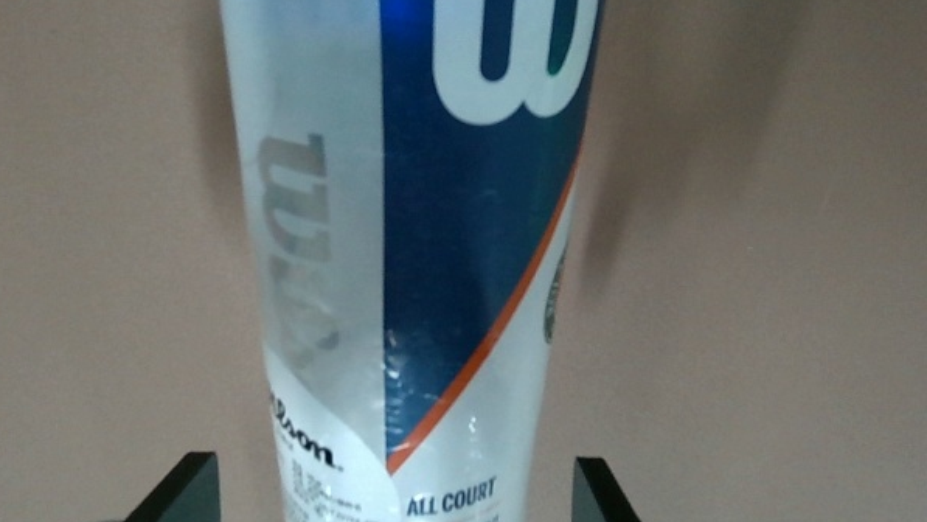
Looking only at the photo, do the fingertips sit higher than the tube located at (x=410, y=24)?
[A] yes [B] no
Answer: [B]
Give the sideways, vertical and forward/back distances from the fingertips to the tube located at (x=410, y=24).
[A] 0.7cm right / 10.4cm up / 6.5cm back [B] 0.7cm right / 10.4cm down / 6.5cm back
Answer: [A]
